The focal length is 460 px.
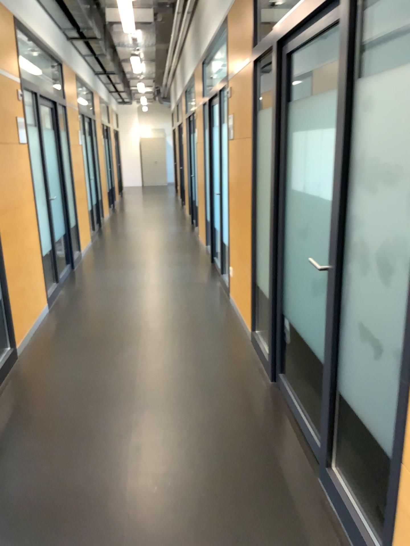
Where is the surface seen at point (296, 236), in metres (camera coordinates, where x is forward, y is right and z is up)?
(2.58, 0.52, 0.17)

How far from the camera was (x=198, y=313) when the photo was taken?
13.9 feet

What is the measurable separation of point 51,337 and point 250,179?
6.78 feet

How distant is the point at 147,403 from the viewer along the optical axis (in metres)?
2.80

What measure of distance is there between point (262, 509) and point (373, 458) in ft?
1.92

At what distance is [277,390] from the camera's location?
2896 millimetres

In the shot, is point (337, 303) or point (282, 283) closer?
point (337, 303)

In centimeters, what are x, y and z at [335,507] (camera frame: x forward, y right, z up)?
(197, 56, -103)

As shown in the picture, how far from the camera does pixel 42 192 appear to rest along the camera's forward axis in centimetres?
473

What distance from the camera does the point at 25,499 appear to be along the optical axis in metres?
2.05

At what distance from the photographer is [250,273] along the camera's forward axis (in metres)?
3.74

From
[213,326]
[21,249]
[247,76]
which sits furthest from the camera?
[213,326]

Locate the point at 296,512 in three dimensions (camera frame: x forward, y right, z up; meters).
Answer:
(1.96, 0.40, -1.05)

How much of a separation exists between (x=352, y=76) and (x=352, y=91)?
0.17 feet

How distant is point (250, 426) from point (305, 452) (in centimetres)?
34

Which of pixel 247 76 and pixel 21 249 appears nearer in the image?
pixel 247 76

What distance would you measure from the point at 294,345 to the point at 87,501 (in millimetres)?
1666

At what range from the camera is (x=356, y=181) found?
1.67m

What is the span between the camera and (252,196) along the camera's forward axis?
362 centimetres

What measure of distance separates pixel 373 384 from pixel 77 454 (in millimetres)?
1552

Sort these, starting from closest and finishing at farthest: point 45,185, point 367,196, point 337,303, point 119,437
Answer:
1. point 367,196
2. point 337,303
3. point 119,437
4. point 45,185

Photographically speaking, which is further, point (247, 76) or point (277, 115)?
point (247, 76)

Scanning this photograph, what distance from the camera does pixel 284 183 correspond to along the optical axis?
106 inches
